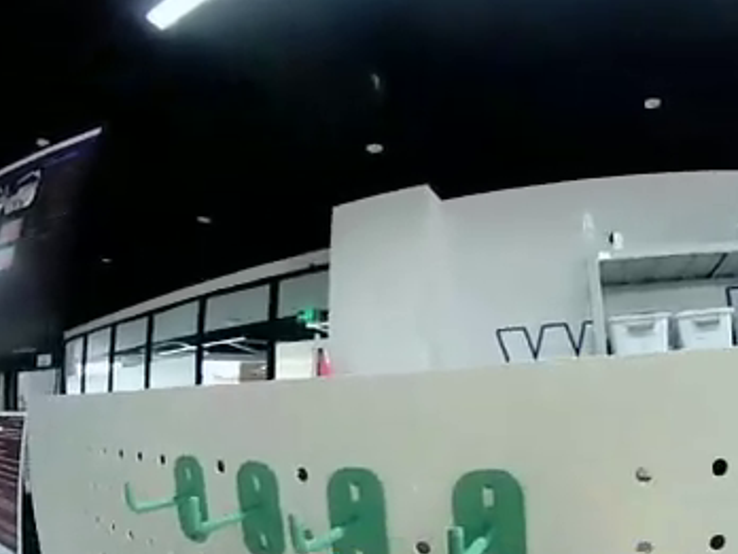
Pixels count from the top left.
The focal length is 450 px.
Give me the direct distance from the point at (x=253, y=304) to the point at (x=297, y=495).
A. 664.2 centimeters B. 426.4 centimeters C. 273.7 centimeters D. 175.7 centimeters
B
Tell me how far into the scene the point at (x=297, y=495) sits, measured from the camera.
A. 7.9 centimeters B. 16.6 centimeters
B
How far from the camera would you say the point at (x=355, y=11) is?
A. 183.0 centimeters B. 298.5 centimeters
A
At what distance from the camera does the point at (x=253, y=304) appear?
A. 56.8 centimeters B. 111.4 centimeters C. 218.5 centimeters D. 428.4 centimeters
D
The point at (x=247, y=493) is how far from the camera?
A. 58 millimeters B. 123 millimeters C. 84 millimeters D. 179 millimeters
D
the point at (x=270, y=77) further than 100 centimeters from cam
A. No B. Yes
B
